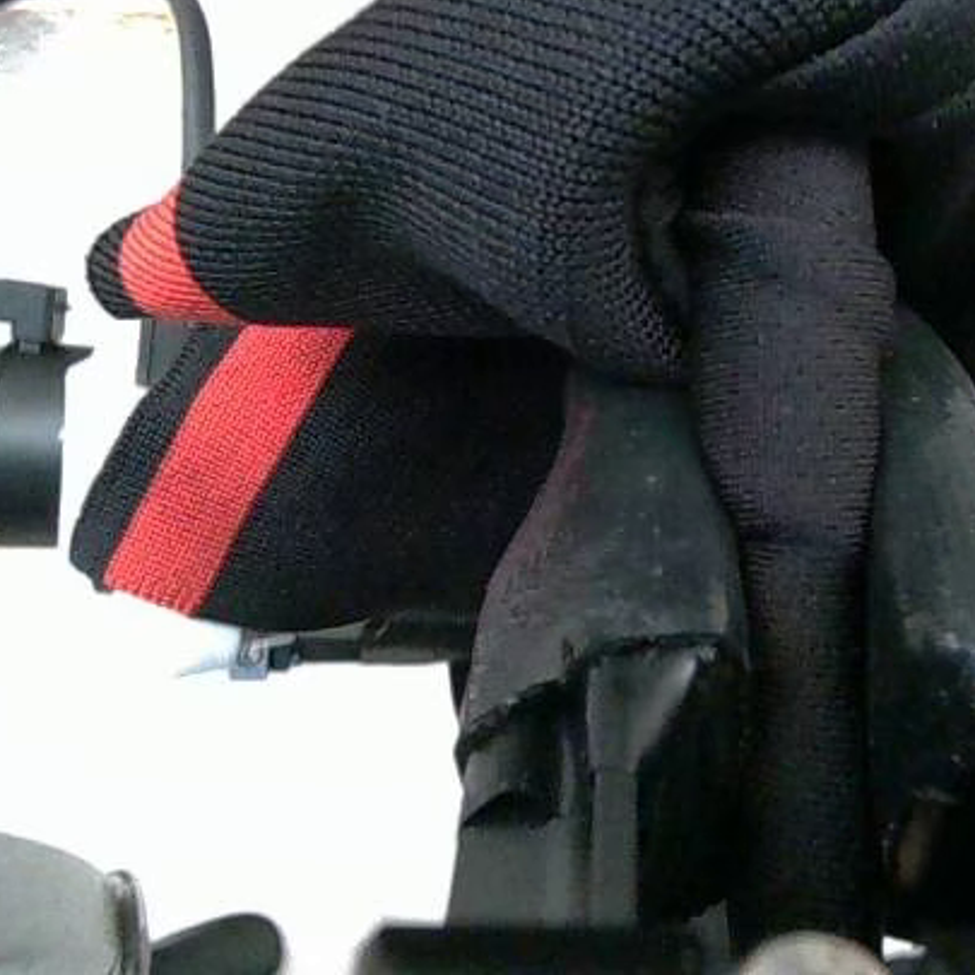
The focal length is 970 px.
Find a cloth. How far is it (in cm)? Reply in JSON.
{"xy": [658, 138], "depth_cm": 6.3}
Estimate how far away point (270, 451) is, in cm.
11.6
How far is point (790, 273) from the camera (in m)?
0.07
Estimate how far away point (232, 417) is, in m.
0.12
